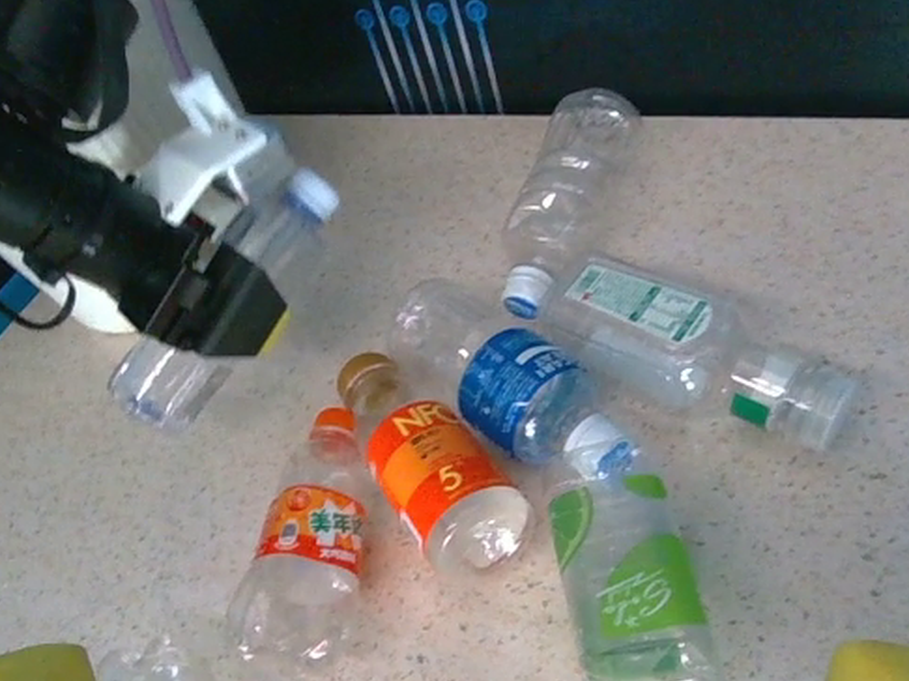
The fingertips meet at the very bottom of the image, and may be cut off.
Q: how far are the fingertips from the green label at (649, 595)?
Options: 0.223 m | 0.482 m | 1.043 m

0.223 m

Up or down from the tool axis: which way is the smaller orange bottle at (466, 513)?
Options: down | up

down

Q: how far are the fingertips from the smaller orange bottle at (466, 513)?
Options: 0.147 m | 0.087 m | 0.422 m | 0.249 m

0.249 m

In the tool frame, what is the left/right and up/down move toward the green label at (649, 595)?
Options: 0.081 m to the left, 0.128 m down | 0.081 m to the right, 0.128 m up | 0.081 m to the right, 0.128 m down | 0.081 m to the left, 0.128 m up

0.081 m to the right, 0.128 m down

